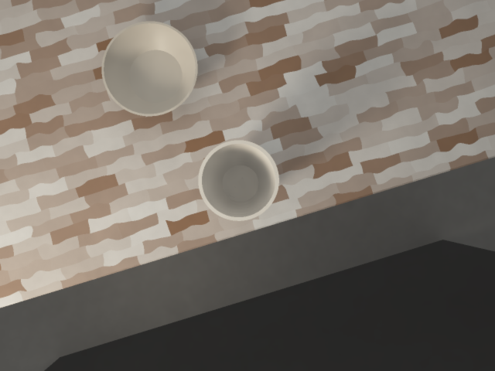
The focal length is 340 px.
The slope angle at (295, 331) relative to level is 90 degrees.
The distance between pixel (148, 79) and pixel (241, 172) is 16.5 cm.
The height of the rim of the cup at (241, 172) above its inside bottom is 8.8 cm.
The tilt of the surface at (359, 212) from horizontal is 0 degrees.
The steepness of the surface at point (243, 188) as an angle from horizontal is 0 degrees.
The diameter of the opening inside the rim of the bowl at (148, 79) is 10.9 cm.
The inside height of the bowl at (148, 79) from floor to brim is 2.6 cm.
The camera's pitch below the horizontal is 88 degrees.
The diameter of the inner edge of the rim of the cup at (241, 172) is 7.4 cm.
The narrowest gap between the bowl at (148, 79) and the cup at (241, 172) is 7.9 cm.
